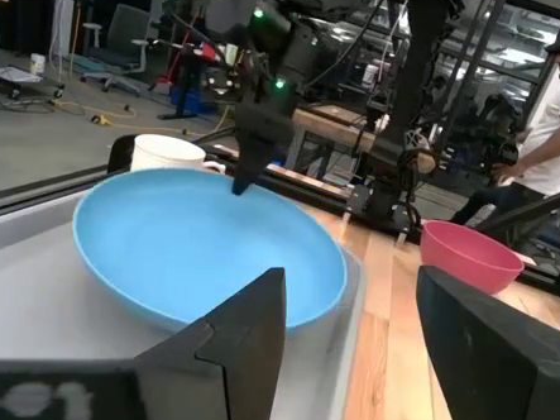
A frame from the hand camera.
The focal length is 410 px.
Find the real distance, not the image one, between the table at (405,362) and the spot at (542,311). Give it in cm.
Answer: 35.7 centimetres.
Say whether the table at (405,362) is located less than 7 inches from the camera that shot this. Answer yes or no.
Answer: No.
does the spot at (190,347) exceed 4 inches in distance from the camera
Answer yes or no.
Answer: No.
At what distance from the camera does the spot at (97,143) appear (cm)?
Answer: 319.9 centimetres.
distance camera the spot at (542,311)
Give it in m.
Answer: 0.609 metres.
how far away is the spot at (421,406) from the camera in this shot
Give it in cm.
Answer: 34.9 centimetres.
